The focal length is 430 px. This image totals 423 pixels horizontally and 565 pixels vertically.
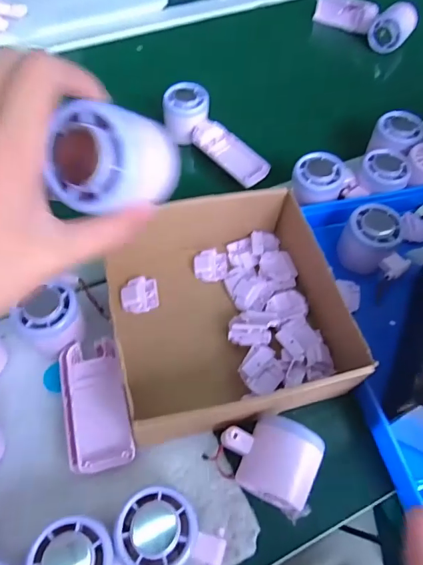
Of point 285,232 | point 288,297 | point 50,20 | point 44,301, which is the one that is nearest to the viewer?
point 44,301

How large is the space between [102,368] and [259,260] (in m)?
0.19

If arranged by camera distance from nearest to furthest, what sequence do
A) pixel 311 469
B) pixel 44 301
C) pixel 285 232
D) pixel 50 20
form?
pixel 311 469, pixel 44 301, pixel 285 232, pixel 50 20

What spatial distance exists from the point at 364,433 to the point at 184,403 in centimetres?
17.0

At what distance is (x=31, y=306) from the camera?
0.37 m

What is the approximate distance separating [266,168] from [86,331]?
290mm

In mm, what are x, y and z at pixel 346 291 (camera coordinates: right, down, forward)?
(141, 9, 448)

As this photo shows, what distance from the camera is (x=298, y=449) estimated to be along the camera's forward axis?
1.061 ft

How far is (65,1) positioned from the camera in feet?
2.51

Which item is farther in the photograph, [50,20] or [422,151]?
[50,20]

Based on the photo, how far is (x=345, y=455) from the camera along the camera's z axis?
0.41 metres

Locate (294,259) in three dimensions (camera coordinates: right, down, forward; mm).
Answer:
(88, -24, 454)

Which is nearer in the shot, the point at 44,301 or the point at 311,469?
the point at 311,469

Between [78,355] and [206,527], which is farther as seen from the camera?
[78,355]

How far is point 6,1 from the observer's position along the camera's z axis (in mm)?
721

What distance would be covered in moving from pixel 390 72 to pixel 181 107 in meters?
0.45

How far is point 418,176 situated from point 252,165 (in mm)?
190

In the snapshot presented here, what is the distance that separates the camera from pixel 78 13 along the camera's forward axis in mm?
748

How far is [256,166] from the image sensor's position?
1.732 feet

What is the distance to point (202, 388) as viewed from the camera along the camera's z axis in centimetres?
40.2

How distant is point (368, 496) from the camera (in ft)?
1.31

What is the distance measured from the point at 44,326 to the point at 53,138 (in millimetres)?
192

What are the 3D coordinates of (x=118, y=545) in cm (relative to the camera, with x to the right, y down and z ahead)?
(-6.1, 17.2, 28.1)
